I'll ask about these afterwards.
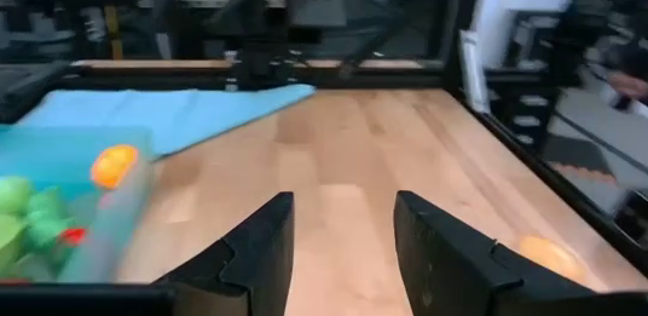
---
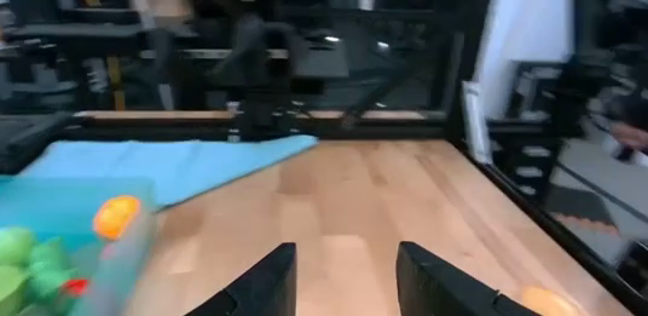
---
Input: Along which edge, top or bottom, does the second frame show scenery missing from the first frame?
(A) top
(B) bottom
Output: A
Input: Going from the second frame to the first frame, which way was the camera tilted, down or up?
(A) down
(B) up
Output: A
